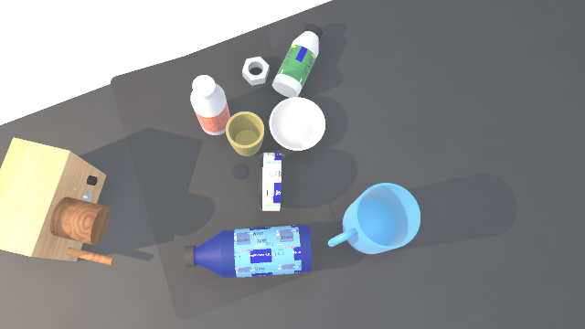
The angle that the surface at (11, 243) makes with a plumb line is 90°.
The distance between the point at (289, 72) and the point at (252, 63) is 7.2 centimeters.
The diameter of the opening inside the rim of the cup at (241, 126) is 4.8 centimeters.
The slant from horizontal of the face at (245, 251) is 2°.
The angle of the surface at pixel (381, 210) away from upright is 90°.
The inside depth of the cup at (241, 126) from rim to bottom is 5.7 centimeters.
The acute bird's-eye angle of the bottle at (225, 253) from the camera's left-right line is 4°.
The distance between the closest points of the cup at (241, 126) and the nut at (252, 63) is 7.3 centimeters.
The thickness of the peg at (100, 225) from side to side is 5.2 centimeters.
